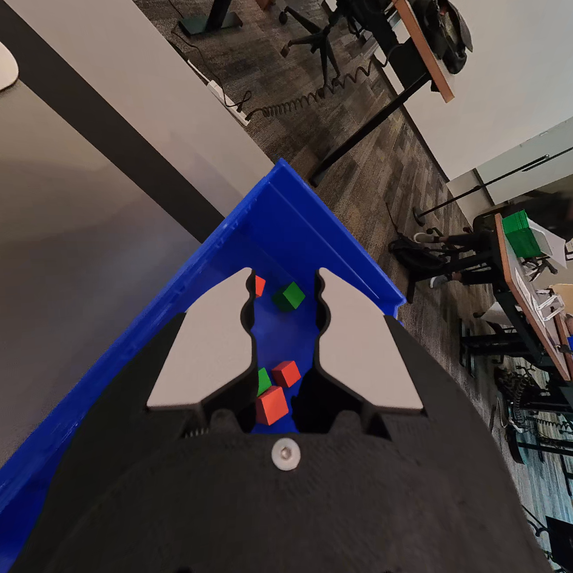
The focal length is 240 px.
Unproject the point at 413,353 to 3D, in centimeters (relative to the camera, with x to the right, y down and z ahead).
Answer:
(4.1, 2.2, 7.8)

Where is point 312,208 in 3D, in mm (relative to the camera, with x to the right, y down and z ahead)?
(26, -78, 238)

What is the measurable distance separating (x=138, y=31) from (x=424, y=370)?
1.435 ft

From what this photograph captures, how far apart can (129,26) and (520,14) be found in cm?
426.7

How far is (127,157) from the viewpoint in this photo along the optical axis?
23.4 centimetres

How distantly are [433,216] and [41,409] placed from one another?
148.42 inches

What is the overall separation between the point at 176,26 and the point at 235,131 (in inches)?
62.43

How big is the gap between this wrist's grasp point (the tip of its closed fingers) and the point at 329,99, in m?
2.668

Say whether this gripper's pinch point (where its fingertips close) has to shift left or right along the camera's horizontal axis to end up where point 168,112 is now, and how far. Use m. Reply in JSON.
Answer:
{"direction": "left", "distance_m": 0.135}

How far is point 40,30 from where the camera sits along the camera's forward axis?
0.216 meters

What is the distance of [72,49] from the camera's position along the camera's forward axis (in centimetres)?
22.9

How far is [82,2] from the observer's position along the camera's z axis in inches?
9.72

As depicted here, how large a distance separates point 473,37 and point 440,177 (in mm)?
1594

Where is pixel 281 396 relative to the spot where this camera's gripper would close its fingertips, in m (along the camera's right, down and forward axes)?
(-0.004, 0.116, 0.092)

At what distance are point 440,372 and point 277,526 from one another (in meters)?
0.059

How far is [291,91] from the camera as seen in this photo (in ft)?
5.932

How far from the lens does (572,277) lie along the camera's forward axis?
160.23 inches

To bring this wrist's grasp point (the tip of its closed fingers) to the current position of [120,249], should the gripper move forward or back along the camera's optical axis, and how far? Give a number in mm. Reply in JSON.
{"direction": "forward", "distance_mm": 65}

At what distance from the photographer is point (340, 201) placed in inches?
72.14

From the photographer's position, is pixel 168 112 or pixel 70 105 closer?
pixel 70 105

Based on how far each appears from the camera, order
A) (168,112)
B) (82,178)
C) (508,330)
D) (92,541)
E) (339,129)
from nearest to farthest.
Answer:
(92,541) → (82,178) → (168,112) → (339,129) → (508,330)

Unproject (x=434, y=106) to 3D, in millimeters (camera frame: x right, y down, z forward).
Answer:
(2027, -2455, 3283)

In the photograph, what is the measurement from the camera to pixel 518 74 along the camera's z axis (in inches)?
110.09

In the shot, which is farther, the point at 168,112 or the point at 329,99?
the point at 329,99

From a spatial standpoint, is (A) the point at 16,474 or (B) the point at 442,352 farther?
(B) the point at 442,352

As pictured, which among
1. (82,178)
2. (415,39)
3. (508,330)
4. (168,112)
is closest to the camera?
(82,178)

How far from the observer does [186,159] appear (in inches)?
10.76
